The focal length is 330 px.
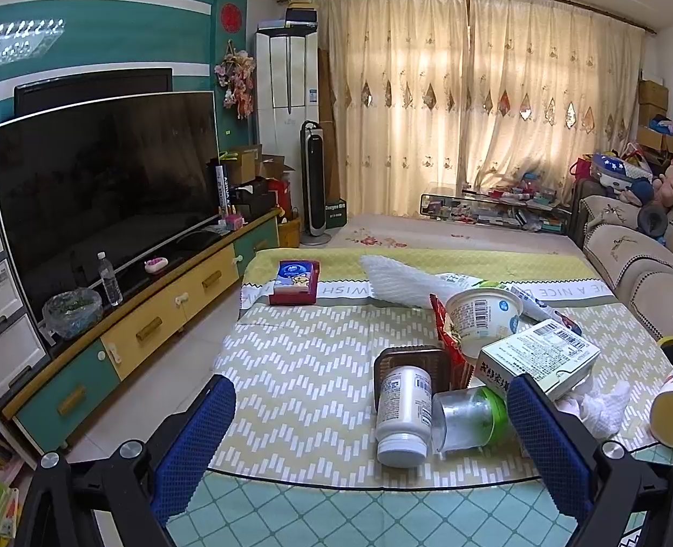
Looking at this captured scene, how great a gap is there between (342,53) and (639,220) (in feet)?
9.23

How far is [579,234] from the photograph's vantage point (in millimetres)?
2011

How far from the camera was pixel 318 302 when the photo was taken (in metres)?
0.50

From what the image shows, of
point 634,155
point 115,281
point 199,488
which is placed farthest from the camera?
point 634,155

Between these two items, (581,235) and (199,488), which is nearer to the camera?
(199,488)

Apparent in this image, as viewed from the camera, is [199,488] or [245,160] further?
[245,160]

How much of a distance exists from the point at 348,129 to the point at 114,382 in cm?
271.7

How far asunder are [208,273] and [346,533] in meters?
1.72

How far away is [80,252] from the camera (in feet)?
4.04

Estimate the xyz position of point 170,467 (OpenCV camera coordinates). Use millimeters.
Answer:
(-43, 47, 65)

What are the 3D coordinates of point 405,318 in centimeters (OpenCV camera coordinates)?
(9.4, 6.2, 44.7)

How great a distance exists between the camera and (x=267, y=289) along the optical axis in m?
0.54

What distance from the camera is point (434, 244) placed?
214.4 centimetres

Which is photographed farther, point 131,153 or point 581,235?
point 581,235

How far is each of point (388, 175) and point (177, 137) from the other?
6.296 feet

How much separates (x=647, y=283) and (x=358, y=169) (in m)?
2.55

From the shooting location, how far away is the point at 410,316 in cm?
45.3

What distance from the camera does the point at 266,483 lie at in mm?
239

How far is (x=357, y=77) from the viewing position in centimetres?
266.8

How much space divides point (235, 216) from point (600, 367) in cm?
204.3

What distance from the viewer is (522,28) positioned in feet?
6.41

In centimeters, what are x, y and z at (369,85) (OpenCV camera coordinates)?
(26.9, -171.7, 267.2)

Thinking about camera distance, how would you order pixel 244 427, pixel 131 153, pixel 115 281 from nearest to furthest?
pixel 244 427 < pixel 115 281 < pixel 131 153
